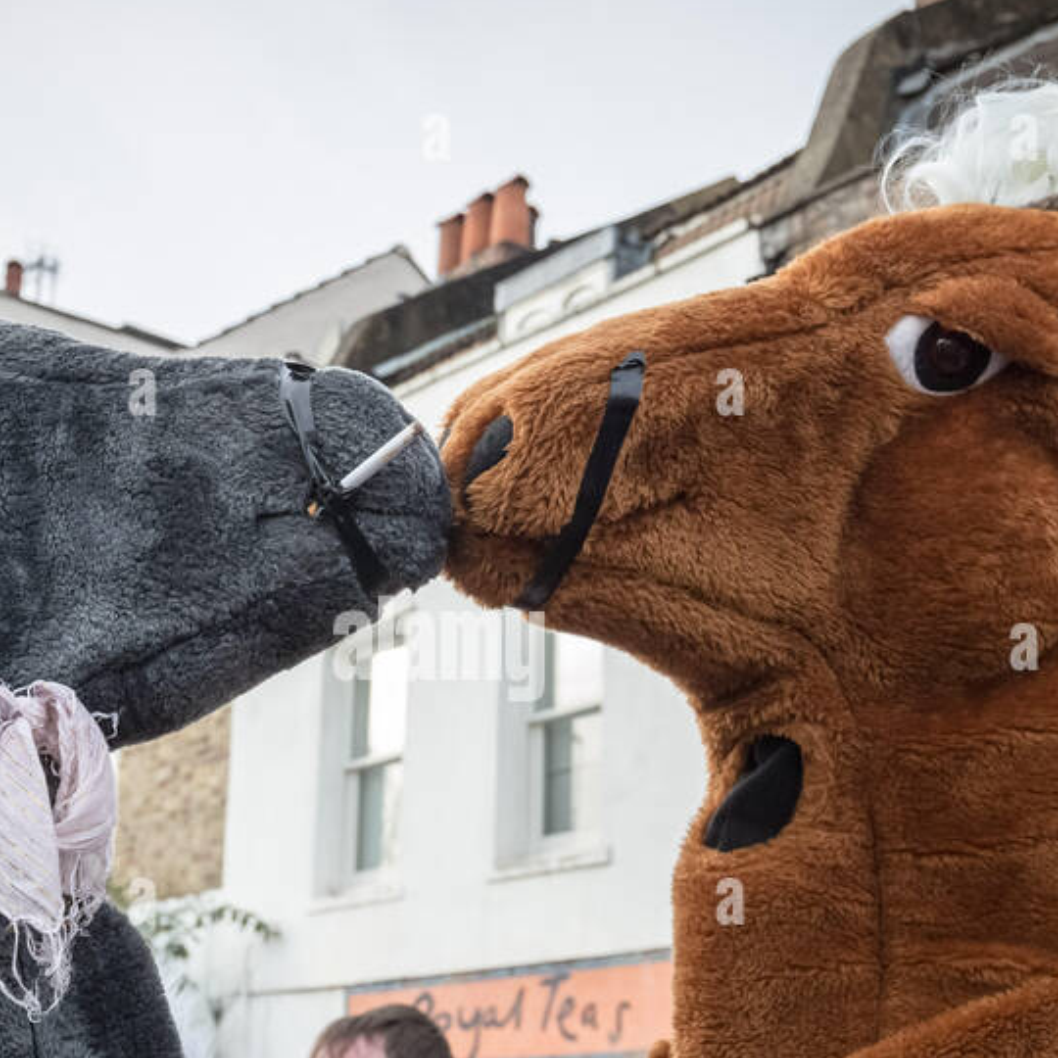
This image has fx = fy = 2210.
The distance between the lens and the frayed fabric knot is 1.49m.
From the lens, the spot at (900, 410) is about 1.75m away.
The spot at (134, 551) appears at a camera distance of 1.60m.
